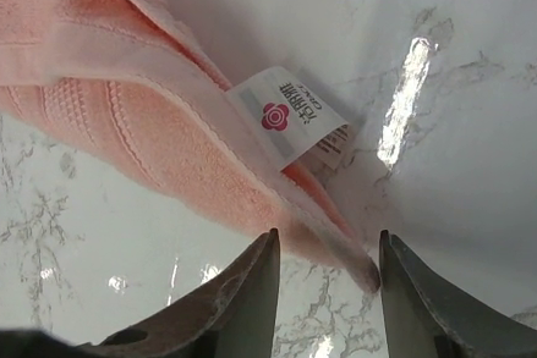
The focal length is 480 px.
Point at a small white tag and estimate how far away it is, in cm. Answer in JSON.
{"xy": [283, 111], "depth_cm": 14.6}
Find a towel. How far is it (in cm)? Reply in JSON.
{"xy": [62, 36], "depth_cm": 15.8}
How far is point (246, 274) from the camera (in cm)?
10.8
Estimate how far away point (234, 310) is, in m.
0.087
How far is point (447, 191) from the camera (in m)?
0.145
